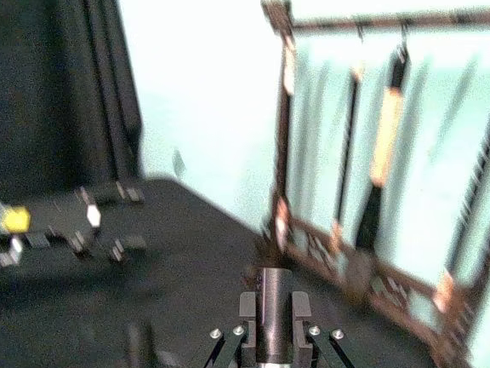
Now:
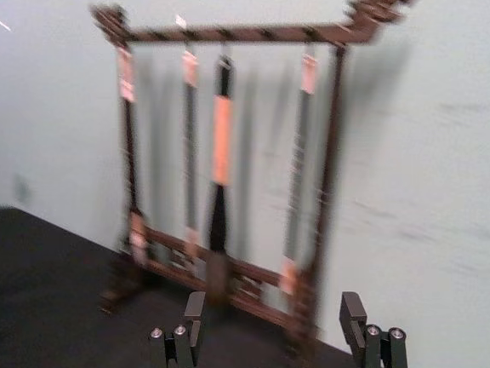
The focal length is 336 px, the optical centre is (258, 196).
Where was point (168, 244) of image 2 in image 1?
[310, 233]
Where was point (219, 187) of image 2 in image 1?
[374, 187]
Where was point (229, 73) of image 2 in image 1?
[405, 66]
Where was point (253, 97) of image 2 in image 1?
[422, 89]
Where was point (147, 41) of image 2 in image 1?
[314, 33]
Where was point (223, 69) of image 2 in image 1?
[397, 60]
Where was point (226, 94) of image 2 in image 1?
[399, 89]
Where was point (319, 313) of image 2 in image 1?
[471, 337]
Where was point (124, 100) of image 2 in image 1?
[284, 91]
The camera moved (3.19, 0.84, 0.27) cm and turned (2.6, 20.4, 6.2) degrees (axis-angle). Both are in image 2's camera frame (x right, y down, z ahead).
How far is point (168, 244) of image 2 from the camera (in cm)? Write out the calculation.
Match in image 1: (310, 233)
Lens distortion: small
Corrected for the turn = (310, 233) rotated by (-2.6, -20.4, -6.2) degrees = (194, 250)
Disparity in x = 194 − 168 = 26 px
Pixels from centre = 194 − 258 = -64 px
Depth = (focal length × move right − pixels from centre × move ahead) ÷ disparity = (336 × 3.19 − (-64) × 0.27) ÷ 26 = (1071.84 − (-17.28)) ÷ 26 = 1089.12 ÷ 26 = 41.9 cm
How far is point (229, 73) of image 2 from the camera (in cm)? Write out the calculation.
Match in image 1: (405, 66)
Lens distortion: small
Corrected for the turn = (405, 66) rotated by (-2.6, -20.4, -6.2) degrees = (264, 85)
Disparity in x = 264 − 229 = 35 px
Pixels from centre = 264 − 258 = 6 px
Depth = (focal length × move right − pixels from centre × move ahead) ÷ disparity = (336 × 3.19 − 6 × 0.27) ÷ 35 = (1071.84 − 1.62) ÷ 35 = 1070.22 ÷ 35 = 30.6 cm
